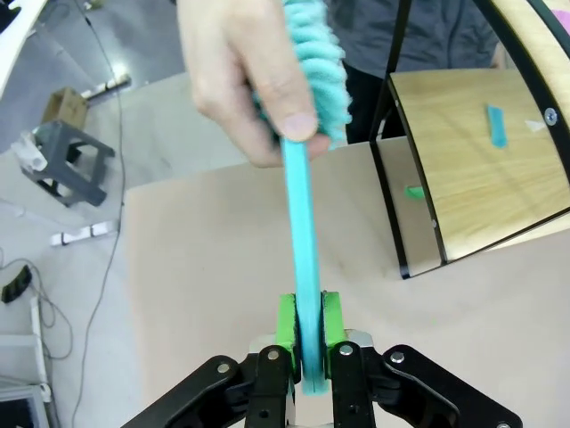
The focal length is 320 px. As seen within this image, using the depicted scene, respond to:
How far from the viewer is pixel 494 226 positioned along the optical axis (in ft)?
0.835

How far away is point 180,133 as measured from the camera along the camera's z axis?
5.159 feet

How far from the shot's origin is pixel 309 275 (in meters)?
0.133

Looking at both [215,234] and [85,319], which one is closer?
[215,234]

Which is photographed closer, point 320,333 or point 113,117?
point 320,333

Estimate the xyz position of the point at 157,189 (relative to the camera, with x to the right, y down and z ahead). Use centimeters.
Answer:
(-20.9, -4.8, 48.3)

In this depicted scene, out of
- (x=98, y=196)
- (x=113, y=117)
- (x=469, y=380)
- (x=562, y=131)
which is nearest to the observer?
(x=562, y=131)

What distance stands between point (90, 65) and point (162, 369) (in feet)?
7.628

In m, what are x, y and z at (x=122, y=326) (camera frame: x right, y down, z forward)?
(-0.779, 0.499, 1.319)

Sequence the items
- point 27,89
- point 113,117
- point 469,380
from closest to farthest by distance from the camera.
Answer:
1. point 469,380
2. point 113,117
3. point 27,89

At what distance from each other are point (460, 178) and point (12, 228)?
2355 millimetres

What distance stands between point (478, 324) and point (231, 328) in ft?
1.125

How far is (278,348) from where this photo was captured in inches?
4.28

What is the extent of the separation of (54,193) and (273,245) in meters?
1.640

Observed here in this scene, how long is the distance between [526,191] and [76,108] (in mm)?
2151

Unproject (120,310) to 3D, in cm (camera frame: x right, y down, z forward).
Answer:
(-79.1, 42.6, 134.1)

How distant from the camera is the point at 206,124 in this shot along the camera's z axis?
1.563 meters

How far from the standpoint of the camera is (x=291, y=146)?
137mm

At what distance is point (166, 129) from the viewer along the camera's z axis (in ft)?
5.221

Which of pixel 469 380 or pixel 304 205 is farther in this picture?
pixel 469 380

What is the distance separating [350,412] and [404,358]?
30mm

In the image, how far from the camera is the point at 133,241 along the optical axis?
18.34 inches

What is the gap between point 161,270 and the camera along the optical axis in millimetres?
448
